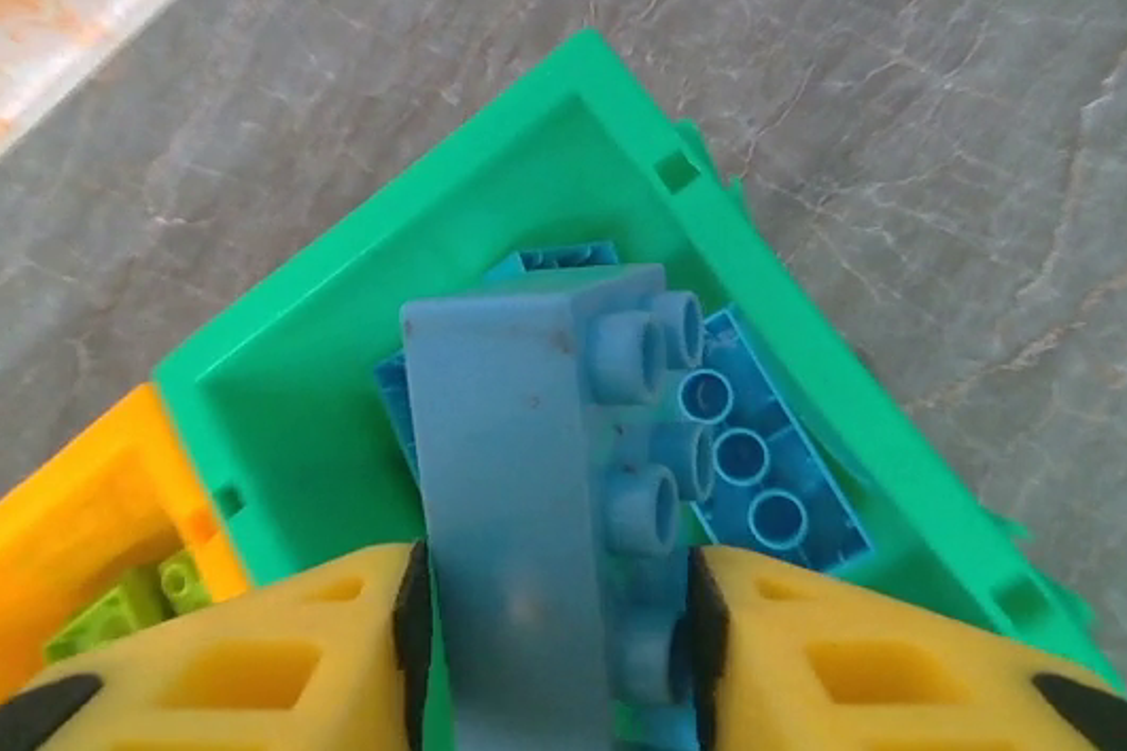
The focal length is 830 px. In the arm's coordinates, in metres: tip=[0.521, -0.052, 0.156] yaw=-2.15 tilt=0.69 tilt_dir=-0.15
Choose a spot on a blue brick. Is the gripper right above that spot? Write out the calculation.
Blue brick: pixel (544, 374)
Where the gripper would land: (563, 585)
Gap right in the picture ~ 0.004 m
Gap up in the picture ~ 0.023 m
Picture right, in the arm's axes = (cos(yaw), sin(yaw)) = (cos(-2.15), sin(-2.15)) = (-0.547, -0.837)
Picture up, in the arm's axes = (-sin(yaw), cos(yaw)) = (0.837, -0.547)
Move = gap right * picture right + gap up * picture up = 0.004 * (-0.547, -0.837) + 0.023 * (0.837, -0.547) = (0.017, -0.016) m
New position = tip + move = (0.521, -0.052) + (0.017, -0.016) = (0.538, -0.068) m
Distance to move = sqrt(0.017**2 + (-0.016)**2) = 0.023 m
Lined up (within 0.02 m)? 0.023 >= 0.02, so no
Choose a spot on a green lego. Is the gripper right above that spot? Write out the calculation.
Green lego: pixel (130, 607)
Where the gripper would land: (563, 585)
Gap right in the picture ~ -0.160 m
Gap up in the picture ~ -0.034 m
Picture right, in the arm's axes = (cos(yaw), sin(yaw)) = (cos(-2.15), sin(-2.15)) = (-0.547, -0.837)
Picture up, in the arm's axes = (-sin(yaw), cos(yaw)) = (0.837, -0.547)
Move = gap right * picture right + gap up * picture up = -0.160 * (-0.547, -0.837) + (-0.034) * (0.837, -0.547) = (0.059, 0.153) m
New position = tip + move = (0.521, -0.052) + (0.059, 0.153) = (0.580, 0.101) m
Distance to move = sqrt(0.059**2 + 0.153**2) = 0.164 m
Lined up (within 0.02 m)? 0.164 >= 0.02, so no
